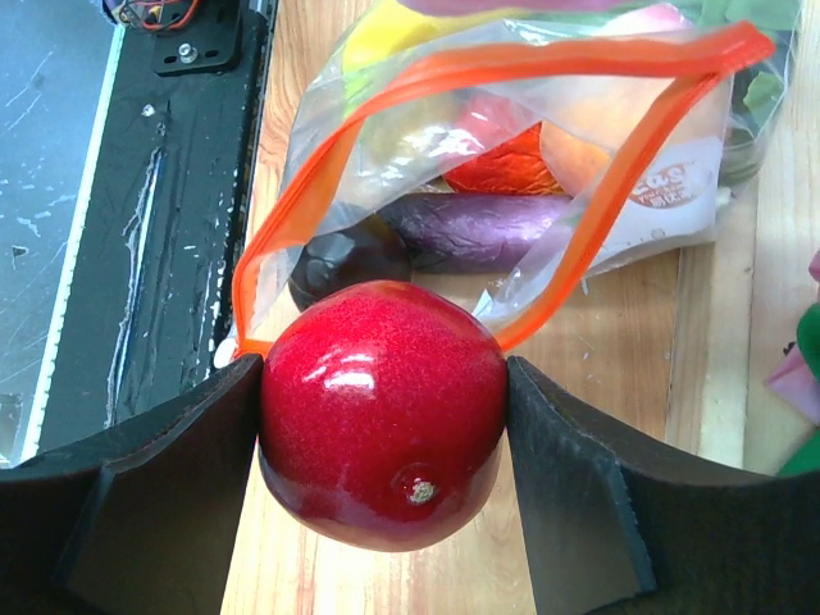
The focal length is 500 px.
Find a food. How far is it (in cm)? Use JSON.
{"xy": [386, 378], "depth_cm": 11.6}
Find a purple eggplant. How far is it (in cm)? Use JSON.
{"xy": [454, 233], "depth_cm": 25.3}
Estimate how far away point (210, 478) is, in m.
0.105
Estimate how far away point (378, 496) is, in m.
0.116
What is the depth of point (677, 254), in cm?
26.7
